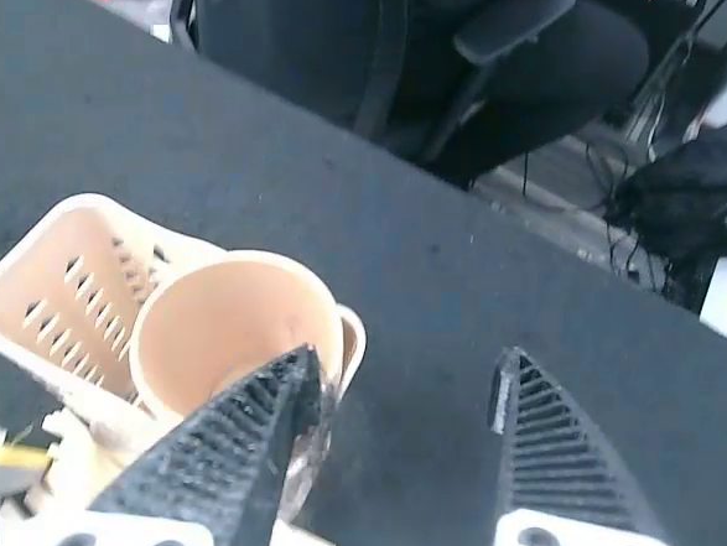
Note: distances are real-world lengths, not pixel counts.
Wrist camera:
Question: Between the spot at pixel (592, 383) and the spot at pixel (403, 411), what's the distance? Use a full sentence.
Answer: The real-world distance between the spot at pixel (592, 383) and the spot at pixel (403, 411) is approximately 5.1 inches.

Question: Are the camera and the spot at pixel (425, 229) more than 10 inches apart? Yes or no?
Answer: Yes

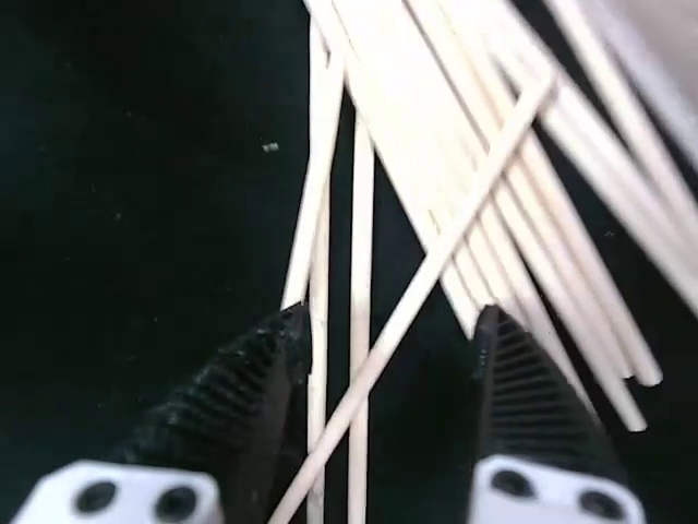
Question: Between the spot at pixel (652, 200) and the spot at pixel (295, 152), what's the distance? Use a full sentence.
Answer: The real-world distance between the spot at pixel (652, 200) and the spot at pixel (295, 152) is approximately 4.1 inches.

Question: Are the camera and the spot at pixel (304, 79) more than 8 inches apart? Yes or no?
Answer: No

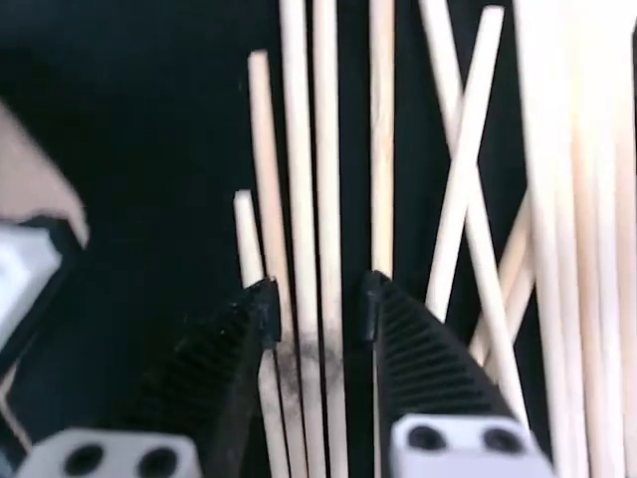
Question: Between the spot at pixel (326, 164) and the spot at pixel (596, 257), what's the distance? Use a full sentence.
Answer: The real-world distance between the spot at pixel (326, 164) and the spot at pixel (596, 257) is approximately 3.1 inches.

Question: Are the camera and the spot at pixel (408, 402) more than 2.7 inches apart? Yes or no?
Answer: Yes

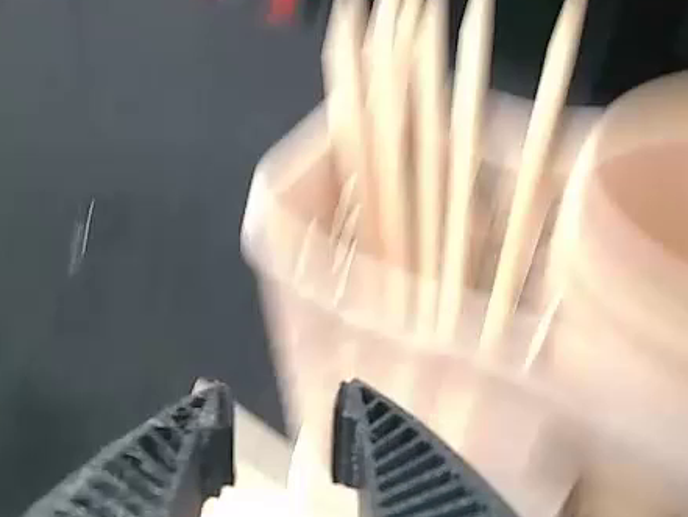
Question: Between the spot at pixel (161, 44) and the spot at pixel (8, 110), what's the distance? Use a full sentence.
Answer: The real-world distance between the spot at pixel (161, 44) and the spot at pixel (8, 110) is approximately 4.2 inches.

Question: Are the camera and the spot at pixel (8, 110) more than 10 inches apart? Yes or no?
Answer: Yes

